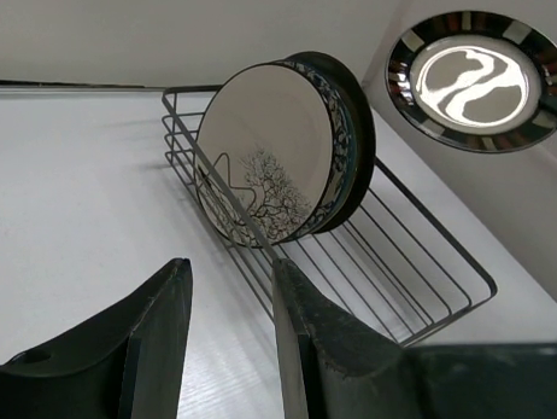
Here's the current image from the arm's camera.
Question: I need the width of the patterned plate located at column 470, row 74.
Answer: 7.2 in

Question: what is distance between the patterned plate located at column 470, row 74 and the dish rack located at column 393, row 267
Answer: 10.7 in

